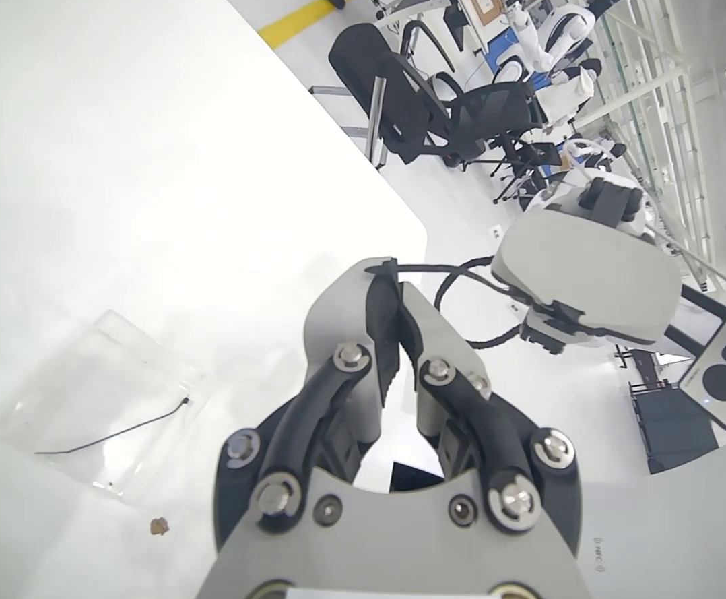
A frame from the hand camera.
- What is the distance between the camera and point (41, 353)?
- Approximately 9.0 in.
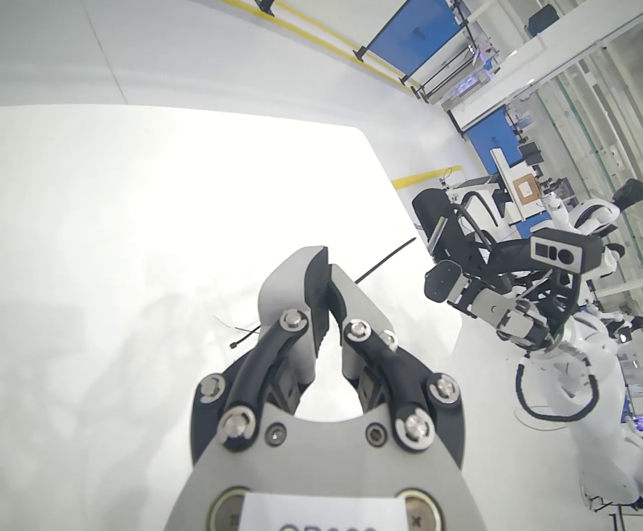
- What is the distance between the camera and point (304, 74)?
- Approximately 75.4 in.
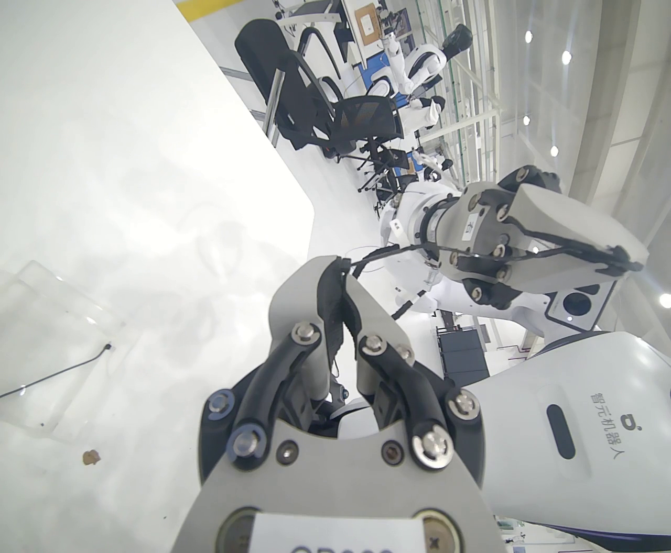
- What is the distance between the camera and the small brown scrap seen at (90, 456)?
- Approximately 7.2 in.
